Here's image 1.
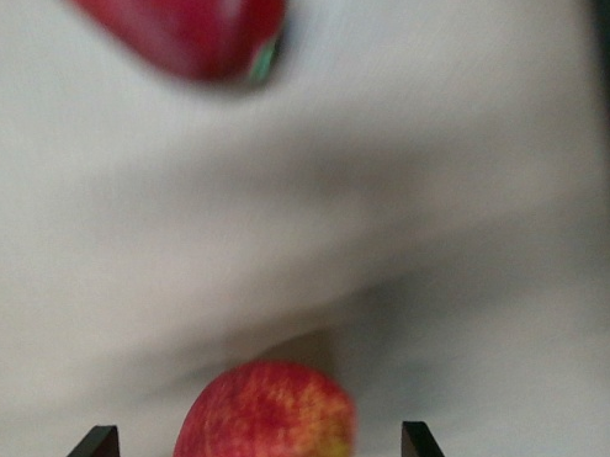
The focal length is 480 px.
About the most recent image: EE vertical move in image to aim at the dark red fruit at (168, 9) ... Up.
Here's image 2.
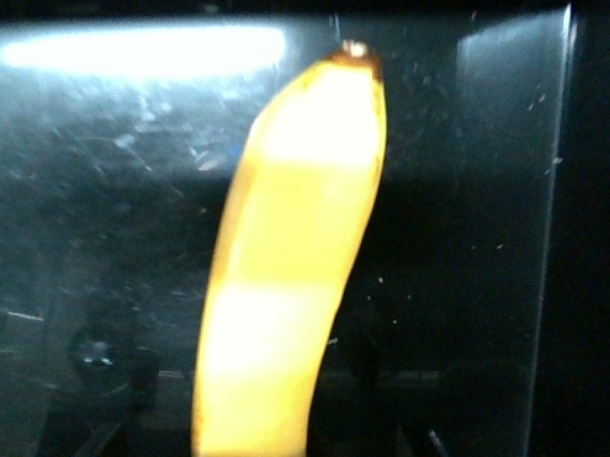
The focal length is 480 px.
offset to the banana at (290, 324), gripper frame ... Right 1.0 cm, up 4.8 cm and back 3.8 cm.
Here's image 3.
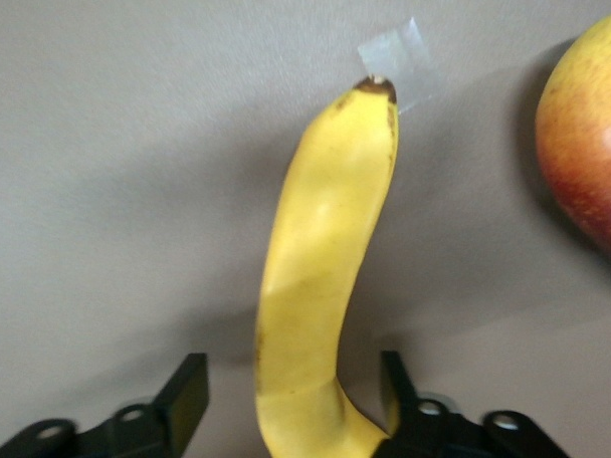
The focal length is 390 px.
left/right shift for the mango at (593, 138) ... Right 9.7 cm.
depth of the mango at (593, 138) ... 12.2 cm.
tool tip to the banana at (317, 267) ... 5.8 cm.
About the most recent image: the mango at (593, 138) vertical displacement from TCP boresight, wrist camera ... Up 9.2 cm.
